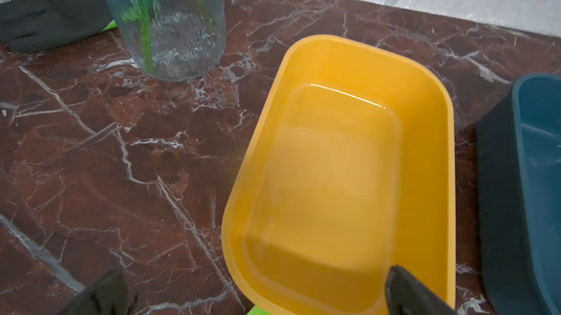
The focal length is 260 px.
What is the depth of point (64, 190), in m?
0.255
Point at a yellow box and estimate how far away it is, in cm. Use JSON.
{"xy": [448, 184], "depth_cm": 20.9}
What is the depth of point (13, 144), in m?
0.273
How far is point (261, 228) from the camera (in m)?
0.246
